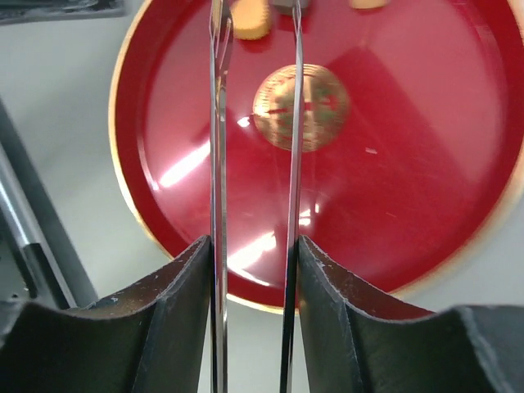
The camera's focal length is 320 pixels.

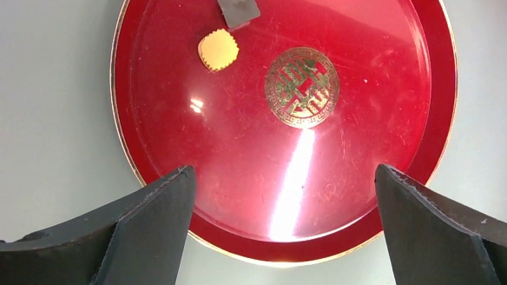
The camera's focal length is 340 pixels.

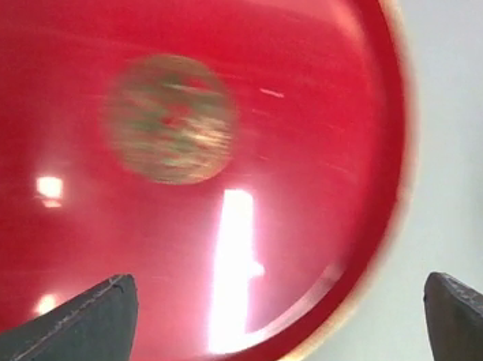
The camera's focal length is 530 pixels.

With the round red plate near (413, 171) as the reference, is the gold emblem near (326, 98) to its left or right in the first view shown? left
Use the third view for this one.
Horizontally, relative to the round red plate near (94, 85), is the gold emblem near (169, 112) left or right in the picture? right
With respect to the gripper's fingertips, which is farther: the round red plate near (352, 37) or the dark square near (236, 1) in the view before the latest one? round red plate
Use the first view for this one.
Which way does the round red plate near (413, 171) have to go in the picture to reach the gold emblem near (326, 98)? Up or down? up
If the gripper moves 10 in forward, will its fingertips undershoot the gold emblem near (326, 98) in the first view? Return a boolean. false
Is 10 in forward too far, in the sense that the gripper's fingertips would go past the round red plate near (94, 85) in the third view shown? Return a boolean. true
